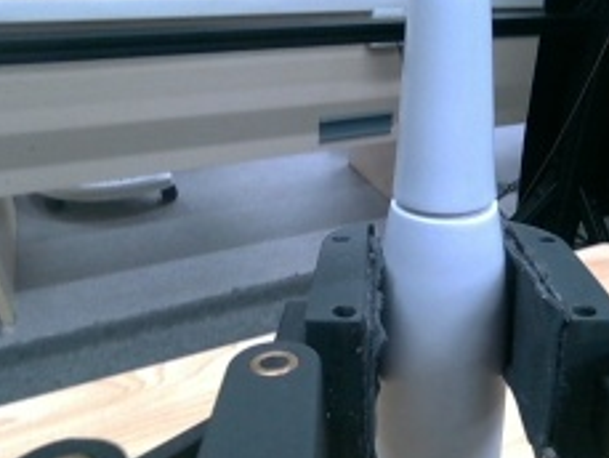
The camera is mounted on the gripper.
- Which is farther out, the white electric toothbrush or the spot at pixel (118, 304)?
- the spot at pixel (118, 304)
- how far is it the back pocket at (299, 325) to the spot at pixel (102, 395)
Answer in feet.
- not in this picture
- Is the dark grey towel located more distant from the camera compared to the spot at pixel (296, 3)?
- can't see any dark grey towel
